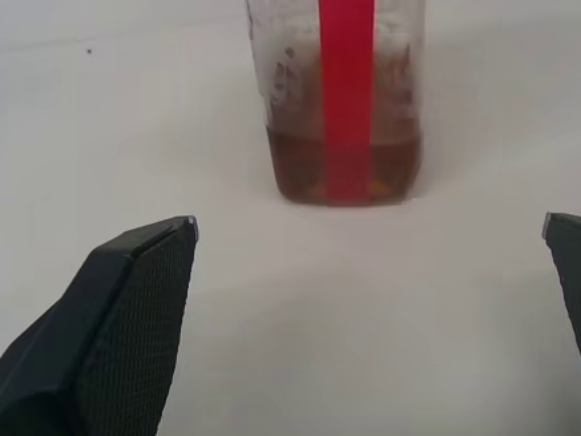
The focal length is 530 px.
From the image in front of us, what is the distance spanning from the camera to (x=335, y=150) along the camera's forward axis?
0.483ft

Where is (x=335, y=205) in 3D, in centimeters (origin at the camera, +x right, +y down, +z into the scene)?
(1.4, -0.4, 16.1)

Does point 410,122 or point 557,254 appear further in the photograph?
point 410,122

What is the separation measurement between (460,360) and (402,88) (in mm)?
70

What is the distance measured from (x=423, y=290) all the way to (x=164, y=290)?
0.229ft

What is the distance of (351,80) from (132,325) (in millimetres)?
87

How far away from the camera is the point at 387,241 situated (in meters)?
0.147

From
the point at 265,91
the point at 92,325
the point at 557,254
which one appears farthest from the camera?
the point at 265,91

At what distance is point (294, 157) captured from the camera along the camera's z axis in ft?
0.496

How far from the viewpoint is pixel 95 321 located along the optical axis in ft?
0.219

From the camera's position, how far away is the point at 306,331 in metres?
0.121

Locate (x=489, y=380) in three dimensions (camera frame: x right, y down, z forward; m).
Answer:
(0.041, 0.034, 0.107)

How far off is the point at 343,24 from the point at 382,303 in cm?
6.9

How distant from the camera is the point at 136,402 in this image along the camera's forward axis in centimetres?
7.4

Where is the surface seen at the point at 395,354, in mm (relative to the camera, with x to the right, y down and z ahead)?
(24, 31, 118)

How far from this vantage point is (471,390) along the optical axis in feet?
0.353

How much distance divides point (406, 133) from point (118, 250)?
0.093 metres

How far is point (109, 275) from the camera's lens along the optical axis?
0.074m

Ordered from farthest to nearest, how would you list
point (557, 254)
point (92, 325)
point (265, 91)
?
point (265, 91) > point (557, 254) > point (92, 325)

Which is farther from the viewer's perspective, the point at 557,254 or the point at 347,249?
the point at 347,249

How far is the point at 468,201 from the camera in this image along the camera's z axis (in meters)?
0.154
